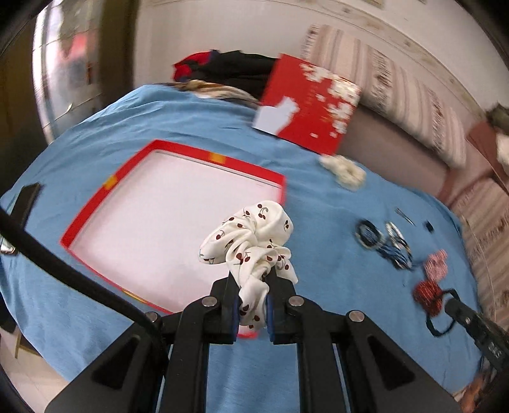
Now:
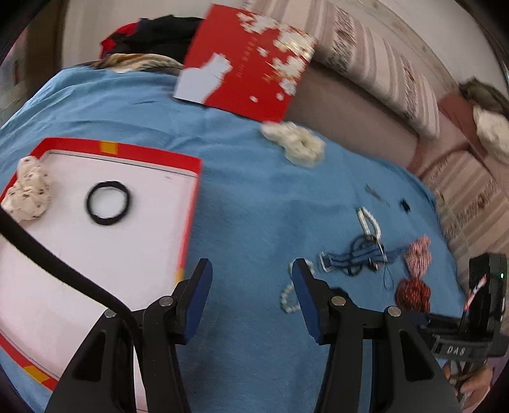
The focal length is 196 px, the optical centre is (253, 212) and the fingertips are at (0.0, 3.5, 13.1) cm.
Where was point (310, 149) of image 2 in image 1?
[355, 177]
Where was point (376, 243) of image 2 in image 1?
[399, 249]
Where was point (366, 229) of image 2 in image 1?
[392, 237]
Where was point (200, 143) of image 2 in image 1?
[276, 165]
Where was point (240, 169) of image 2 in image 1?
[306, 186]
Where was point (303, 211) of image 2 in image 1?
[348, 218]
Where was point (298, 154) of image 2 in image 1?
[345, 180]
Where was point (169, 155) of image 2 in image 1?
[263, 170]
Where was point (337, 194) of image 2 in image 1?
[372, 211]
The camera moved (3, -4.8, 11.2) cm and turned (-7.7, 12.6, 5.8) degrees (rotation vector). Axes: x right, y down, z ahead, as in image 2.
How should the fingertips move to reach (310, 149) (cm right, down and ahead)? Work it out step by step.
Same point in image 1: (355, 177)
Lens distortion: too large to triangulate
Depth ≈ 32.6 cm
Right of the camera ≈ 10.2 cm
Down from the camera ≈ -11.3 cm
Offset = (right, down, depth) − fingertips = (10.2, -11.3, 32.6) − (0.0, 3.5, 13.1) = (10.2, -14.8, 19.5) cm
Would the fingertips close on that exact spot? no
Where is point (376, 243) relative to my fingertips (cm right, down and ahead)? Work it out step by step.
Same point in image 1: (399, 249)
Lens distortion: too large to triangulate
Depth ≈ 26.3 cm
Right of the camera ≈ 19.5 cm
Down from the camera ≈ 4.9 cm
Offset = (right, down, depth) − fingertips = (19.5, 4.9, 26.3) − (0.0, 3.5, 13.1) = (19.5, 1.4, 13.2) cm
Would the fingertips close on that exact spot? no
